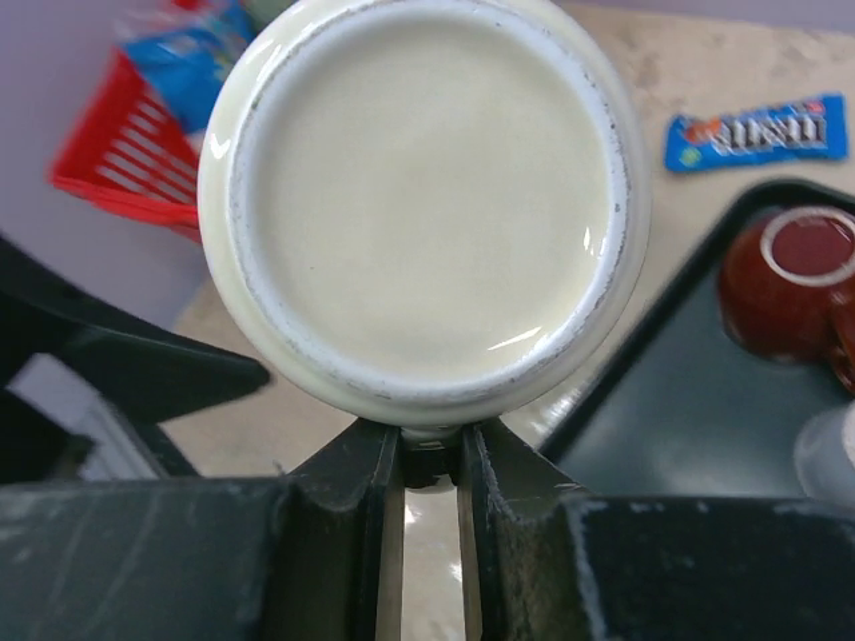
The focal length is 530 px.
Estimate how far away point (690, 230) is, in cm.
46.0
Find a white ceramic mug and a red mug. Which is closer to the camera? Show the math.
White ceramic mug: at (425, 176), depth ≈ 9.1 cm
Red mug: at (788, 273), depth ≈ 33.9 cm
Compare the depths: 9.1 < 33.9
Closer: white ceramic mug
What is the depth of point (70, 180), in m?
0.46
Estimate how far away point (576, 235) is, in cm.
9.4
